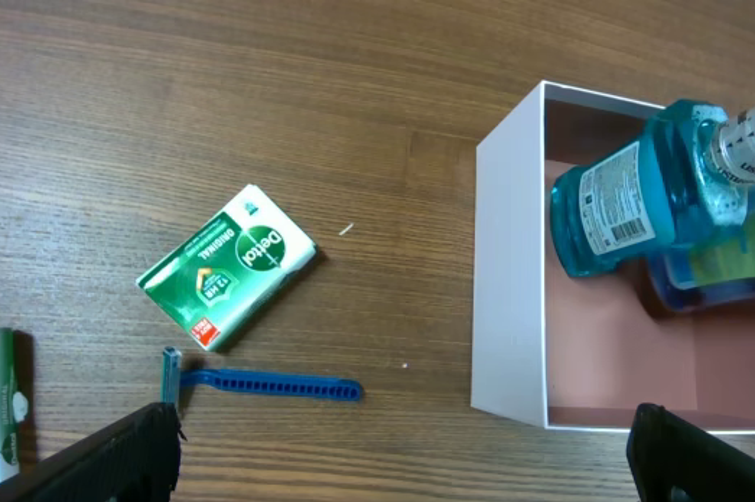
What's the minimum gripper opening that fits around the green soap carton at (214, 280) in cm? Roughly is fine. Answer in a sentence.
I'd estimate 5 cm.
How long is the green soap carton at (214, 280) physically in cm? Roughly is fine. Answer in a sentence.
I'd say 9 cm.
Camera-to-blue mouthwash bottle at (651, 201) range in cm? Roughly is fine. Tell me briefly.
Approximately 25 cm.
need distance the blue mouthwash bottle at (651, 201) to the green soap carton at (214, 280)
[cm] Roughly is fine. Tell me briefly.
Around 25 cm, point to point.
How much distance separates the camera from the green soap carton at (214, 280) in cm? Roughly is fine. Tell me briefly.
Roughly 26 cm from the viewpoint.
